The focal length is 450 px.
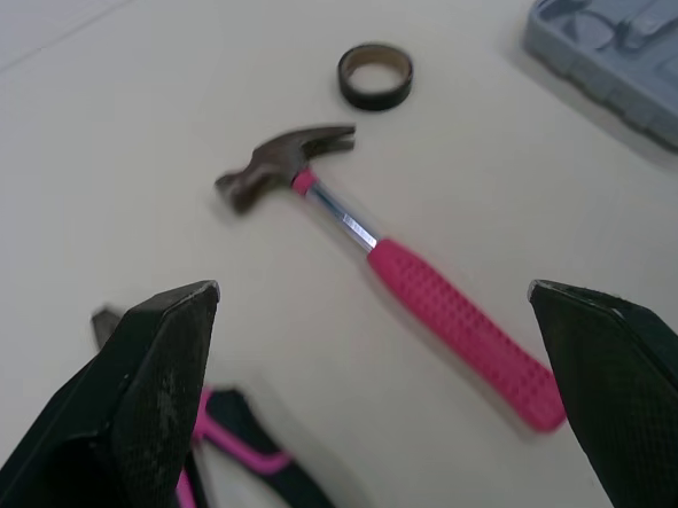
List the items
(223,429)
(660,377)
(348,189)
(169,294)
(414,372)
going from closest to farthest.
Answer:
(660,377) < (169,294) < (223,429) < (414,372) < (348,189)

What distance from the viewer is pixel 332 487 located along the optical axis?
0.588ft

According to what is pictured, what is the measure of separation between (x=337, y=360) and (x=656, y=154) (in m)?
0.197

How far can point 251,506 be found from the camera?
0.576 feet

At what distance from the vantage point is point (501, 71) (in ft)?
0.842

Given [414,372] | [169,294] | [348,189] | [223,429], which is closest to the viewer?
[169,294]

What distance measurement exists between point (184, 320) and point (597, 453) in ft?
0.248

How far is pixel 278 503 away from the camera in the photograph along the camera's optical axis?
0.572ft

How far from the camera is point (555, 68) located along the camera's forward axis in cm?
25.4

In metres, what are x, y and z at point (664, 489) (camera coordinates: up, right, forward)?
(-0.032, 0.045, 0.062)

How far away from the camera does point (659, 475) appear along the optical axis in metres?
0.063

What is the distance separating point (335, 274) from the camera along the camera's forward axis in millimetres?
210

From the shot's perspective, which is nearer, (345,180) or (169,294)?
(169,294)

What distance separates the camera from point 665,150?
9.21 inches

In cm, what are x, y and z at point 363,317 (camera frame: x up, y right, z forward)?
(-2.8, 1.1, 20.3)

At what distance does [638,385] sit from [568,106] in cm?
22.2

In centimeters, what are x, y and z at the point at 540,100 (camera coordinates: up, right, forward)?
(8.5, 11.2, 24.8)

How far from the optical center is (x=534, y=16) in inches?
9.74

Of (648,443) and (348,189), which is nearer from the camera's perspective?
(648,443)

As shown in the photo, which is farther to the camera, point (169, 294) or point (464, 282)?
point (464, 282)

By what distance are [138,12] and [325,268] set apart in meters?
0.221
